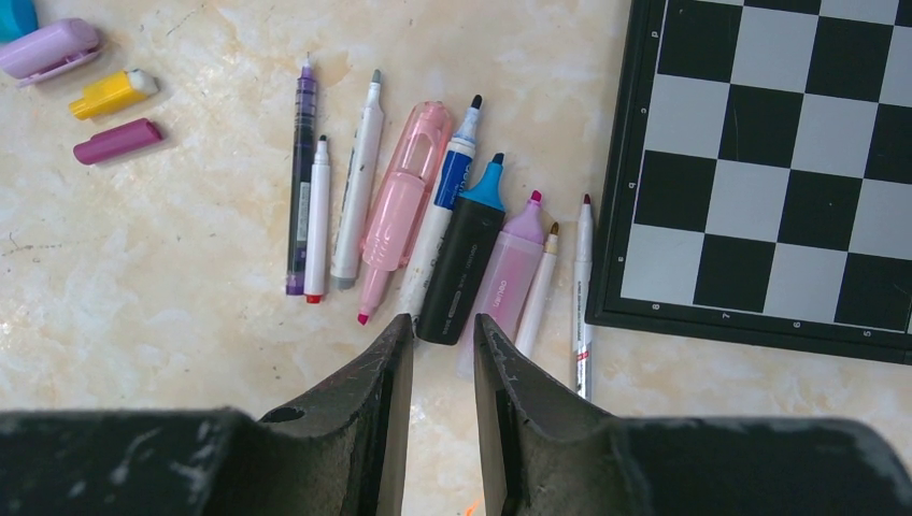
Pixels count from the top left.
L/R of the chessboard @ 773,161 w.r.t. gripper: Right
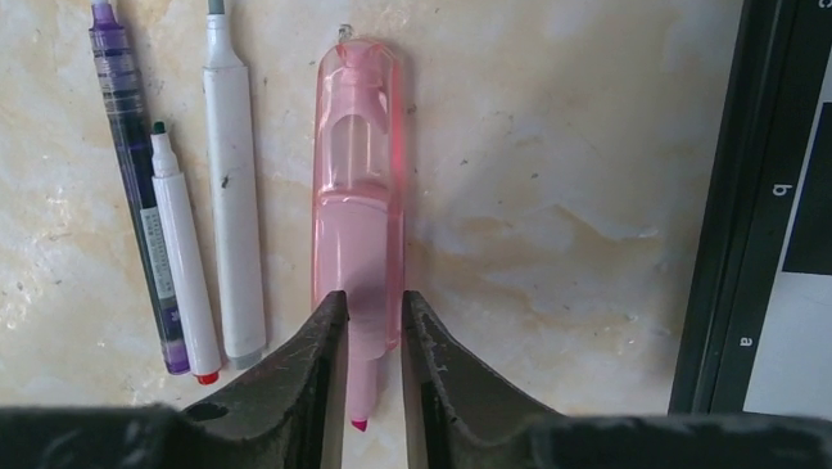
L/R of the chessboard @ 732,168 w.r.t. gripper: Right
